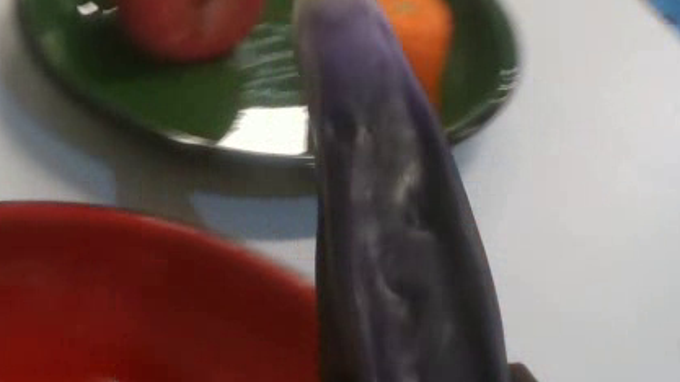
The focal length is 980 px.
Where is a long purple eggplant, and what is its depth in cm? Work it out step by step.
Position in the image: (403, 342)
Edge pixels: (317, 273), (484, 249)
Apparent size = √((484 − 317)² + (273 − 249)²) = 169 px
Real size ≈ 3.0 cm
Distance from the camera = focal length × real size ÷ apparent size = 980 × 3.0 ÷ 169 = 17.4 cm
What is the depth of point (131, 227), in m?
0.316
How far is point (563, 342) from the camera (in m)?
0.355
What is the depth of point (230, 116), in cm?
42.1
